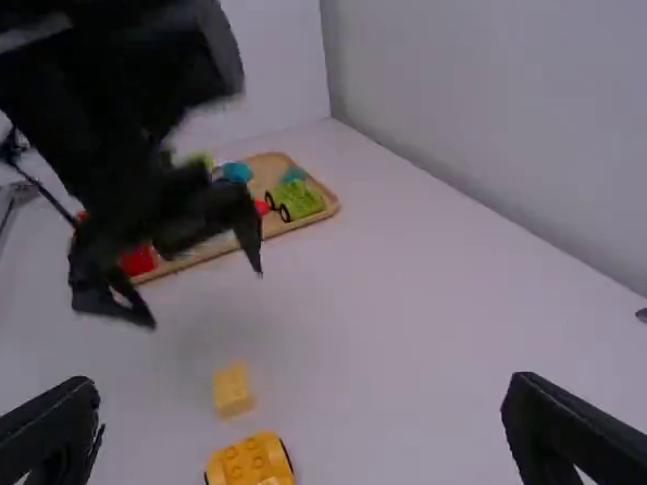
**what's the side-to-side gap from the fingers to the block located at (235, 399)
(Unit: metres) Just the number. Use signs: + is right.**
-0.056

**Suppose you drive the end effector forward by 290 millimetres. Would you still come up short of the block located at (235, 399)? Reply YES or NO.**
NO

